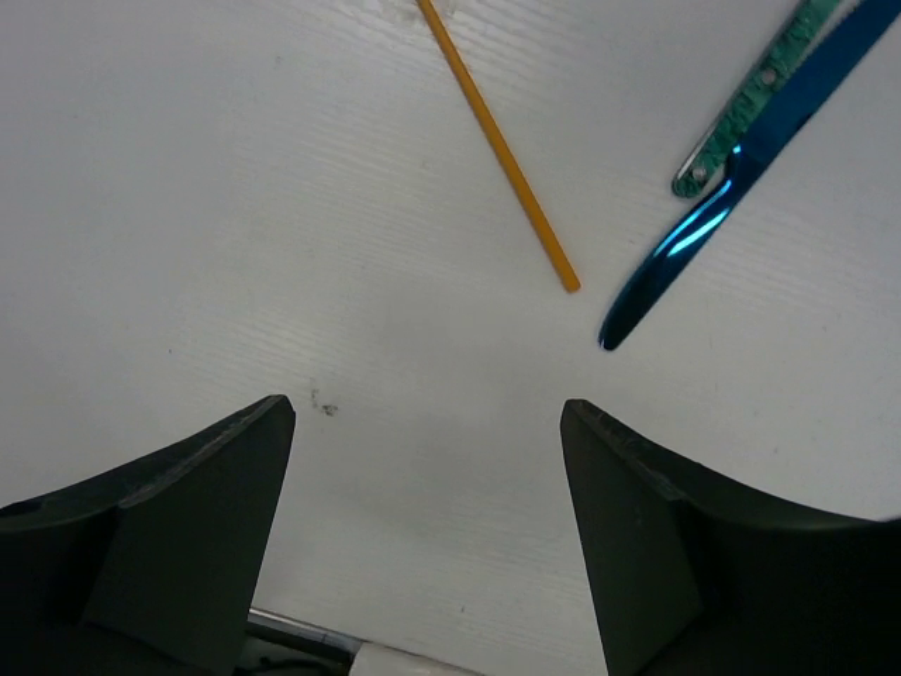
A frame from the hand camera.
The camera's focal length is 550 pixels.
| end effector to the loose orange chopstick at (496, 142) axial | 141 mm |
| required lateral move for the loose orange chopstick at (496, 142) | right |
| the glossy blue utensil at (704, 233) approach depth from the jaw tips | 119 mm |
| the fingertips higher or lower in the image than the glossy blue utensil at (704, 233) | lower |
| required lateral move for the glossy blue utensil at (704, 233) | right |
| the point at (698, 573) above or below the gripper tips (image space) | below |
